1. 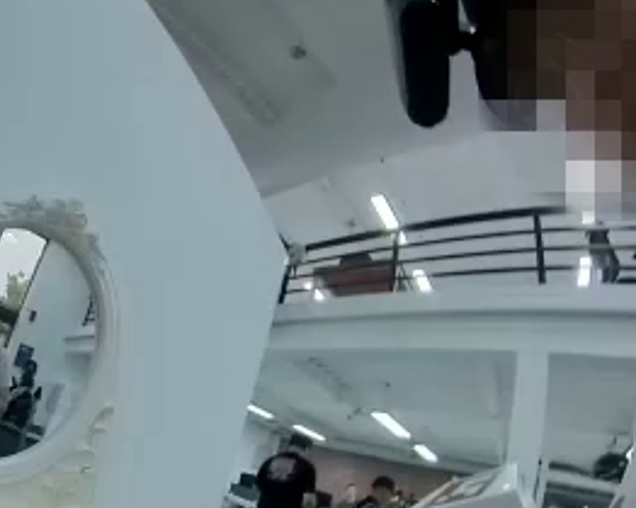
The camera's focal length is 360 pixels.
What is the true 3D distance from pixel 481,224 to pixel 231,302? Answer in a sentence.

Pixel 481,224 and pixel 231,302 are 327 cm apart.

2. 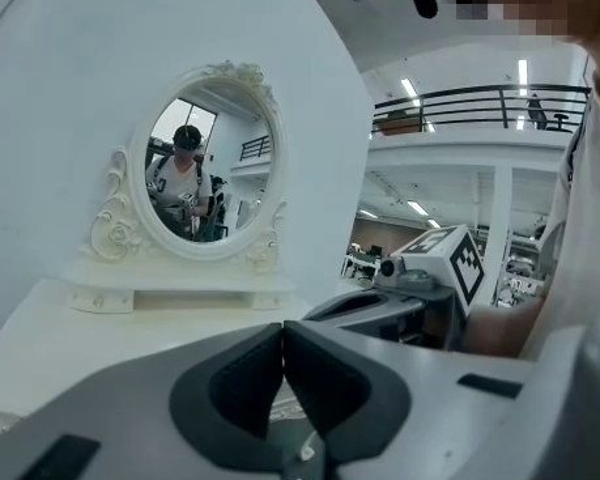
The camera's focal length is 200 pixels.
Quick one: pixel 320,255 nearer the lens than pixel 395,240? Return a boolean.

True

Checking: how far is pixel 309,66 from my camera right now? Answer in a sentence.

Relative to the camera, pixel 309,66 sits at a depth of 73 cm.

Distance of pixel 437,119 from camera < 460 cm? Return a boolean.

True

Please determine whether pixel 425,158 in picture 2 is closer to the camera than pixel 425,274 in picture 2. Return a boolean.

False

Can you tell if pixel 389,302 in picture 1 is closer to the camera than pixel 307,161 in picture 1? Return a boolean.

True

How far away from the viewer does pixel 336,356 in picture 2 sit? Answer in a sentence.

Pixel 336,356 in picture 2 sits 7 cm from the camera.

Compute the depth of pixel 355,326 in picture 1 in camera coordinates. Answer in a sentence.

The picture puts pixel 355,326 in picture 1 at a depth of 336 cm.

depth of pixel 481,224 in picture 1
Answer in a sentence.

Measured from the camera, pixel 481,224 in picture 1 is 390 cm away.

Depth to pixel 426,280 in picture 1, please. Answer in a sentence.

The range from the camera to pixel 426,280 in picture 1 is 394 cm.

